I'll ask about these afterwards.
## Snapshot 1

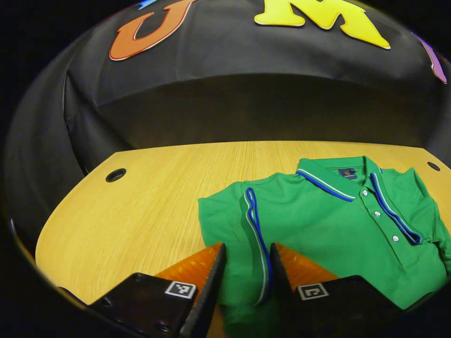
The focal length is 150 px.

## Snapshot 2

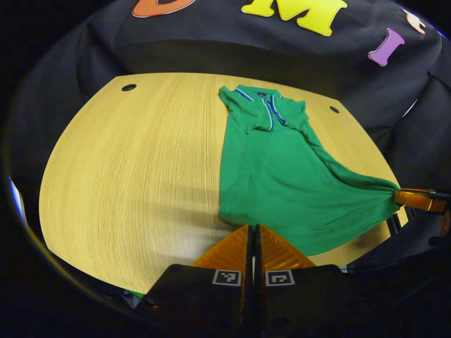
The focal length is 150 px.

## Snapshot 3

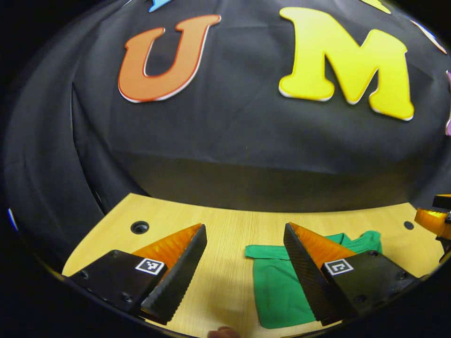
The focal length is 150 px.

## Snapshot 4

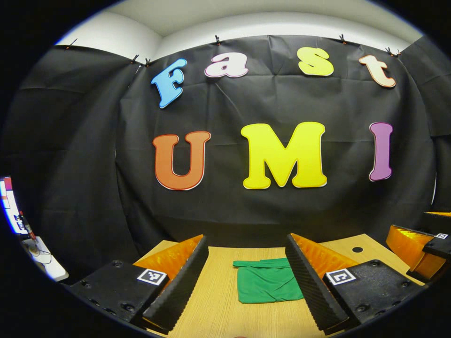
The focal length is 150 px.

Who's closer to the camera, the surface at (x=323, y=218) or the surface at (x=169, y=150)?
The surface at (x=323, y=218).
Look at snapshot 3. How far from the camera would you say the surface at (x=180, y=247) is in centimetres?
11.1 centimeters.
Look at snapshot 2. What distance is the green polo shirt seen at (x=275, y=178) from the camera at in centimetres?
22.7 centimeters.
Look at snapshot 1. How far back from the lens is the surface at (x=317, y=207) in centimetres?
15.0 centimeters.
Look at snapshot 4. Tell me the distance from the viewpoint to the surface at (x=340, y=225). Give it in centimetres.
52.0 centimeters.
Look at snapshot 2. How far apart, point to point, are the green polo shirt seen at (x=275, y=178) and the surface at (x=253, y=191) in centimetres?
4.5 centimeters.
